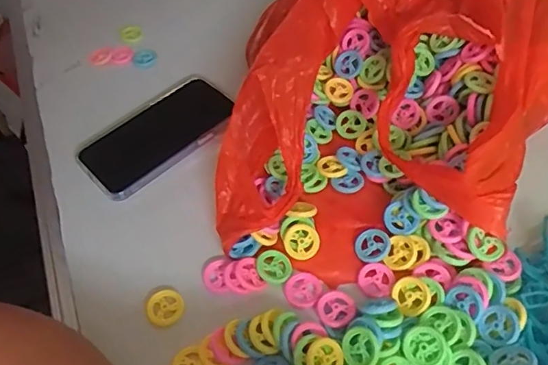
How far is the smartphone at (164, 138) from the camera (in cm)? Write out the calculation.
Edge pixels: (94, 180), (222, 92)
True size across the view ≈ 15.9 cm
Size in pixels = √((222 - 94)² + (180 - 92)²) = 155 px
Focal length ≈ 510 px
Distance from the camera = focal length × true size / size in pixels = 510 × 15.9 / 155 = 52.3 cm
